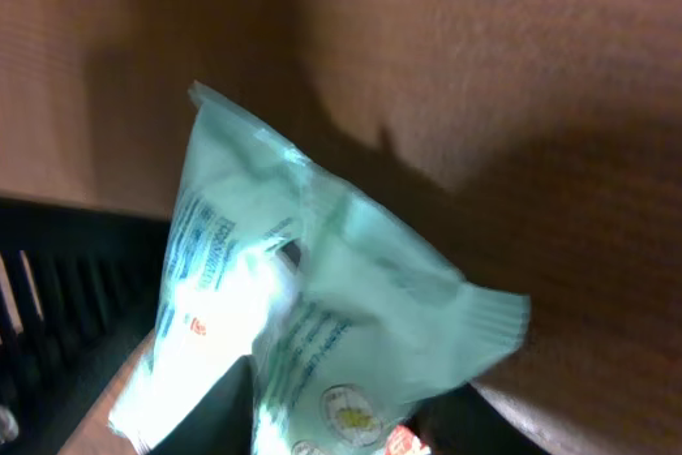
How far to the side of the end effector does the packet located at (307, 284) lie in centimetres?
Answer: left: 0.4 centimetres
